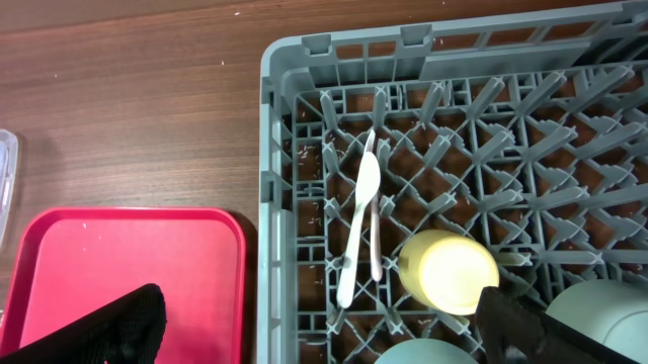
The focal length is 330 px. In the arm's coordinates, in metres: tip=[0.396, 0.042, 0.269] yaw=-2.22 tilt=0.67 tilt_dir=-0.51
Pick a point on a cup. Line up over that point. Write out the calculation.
Cup: pixel (447, 263)
Going straight down, the gripper lands at: (347, 272)
Gap right in the picture ~ 0.076 m
Gap up in the picture ~ 0.010 m
Picture right, in the arm's axes = (cos(yaw), sin(yaw)) = (cos(-2.22), sin(-2.22)) = (-0.605, -0.797)
Picture up, in the arm's axes = (-sin(yaw), cos(yaw)) = (0.797, -0.605)
Move = gap right * picture right + gap up * picture up = 0.076 * (-0.605, -0.797) + 0.010 * (0.797, -0.605) = (-0.038, -0.067) m
Goal = tip + move = (0.396, 0.042) + (-0.038, -0.067) = (0.358, -0.025) m
Length of the move = sqrt((-0.038)**2 + (-0.067)**2) = 0.077 m
Already lined up (within 0.02 m)? 0.077 >= 0.02, so no
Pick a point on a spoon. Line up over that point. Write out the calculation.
Spoon: pixel (368, 183)
Going straight down, the gripper lands at: (347, 272)
Gap right in the picture ~ 0.022 m
Gap up in the picture ~ 0.087 m
Picture right, in the arm's axes = (cos(yaw), sin(yaw)) = (cos(-2.22), sin(-2.22)) = (-0.605, -0.797)
Picture up, in the arm's axes = (-sin(yaw), cos(yaw)) = (0.797, -0.605)
Move = gap right * picture right + gap up * picture up = 0.022 * (-0.605, -0.797) + 0.087 * (0.797, -0.605) = (0.056, -0.070) m
Goal = tip + move = (0.396, 0.042) + (0.056, -0.070) = (0.452, -0.028) m
Length of the move = sqrt(0.056**2 + (-0.070)**2) = 0.090 m
Already lined up (within 0.02 m)? 0.090 >= 0.02, so no
